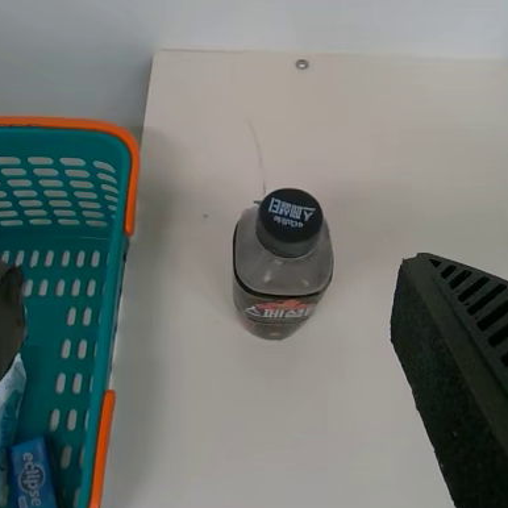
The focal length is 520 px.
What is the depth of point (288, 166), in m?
0.518
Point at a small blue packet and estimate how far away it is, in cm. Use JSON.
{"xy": [34, 494], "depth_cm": 48.0}
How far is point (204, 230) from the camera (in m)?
0.483
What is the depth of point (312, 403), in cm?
41.4
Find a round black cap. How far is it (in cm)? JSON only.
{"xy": [288, 225], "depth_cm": 30.0}
